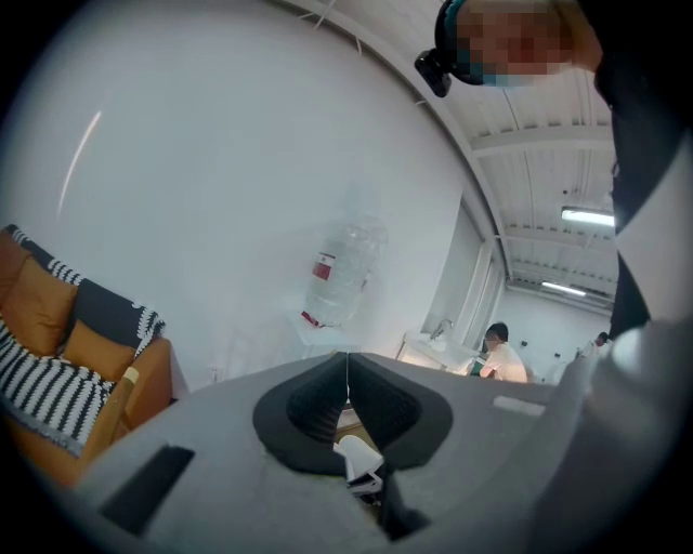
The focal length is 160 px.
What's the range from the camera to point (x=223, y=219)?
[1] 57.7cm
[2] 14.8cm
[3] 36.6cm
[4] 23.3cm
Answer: 1
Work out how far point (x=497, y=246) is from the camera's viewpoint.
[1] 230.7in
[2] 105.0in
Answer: 2
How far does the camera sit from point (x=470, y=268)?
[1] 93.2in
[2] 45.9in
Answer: 1
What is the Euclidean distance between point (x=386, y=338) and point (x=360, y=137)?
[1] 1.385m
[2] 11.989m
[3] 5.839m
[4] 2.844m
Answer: 1
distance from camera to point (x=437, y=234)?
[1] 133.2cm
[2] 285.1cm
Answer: 1
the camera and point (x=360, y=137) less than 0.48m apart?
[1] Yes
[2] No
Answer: 2
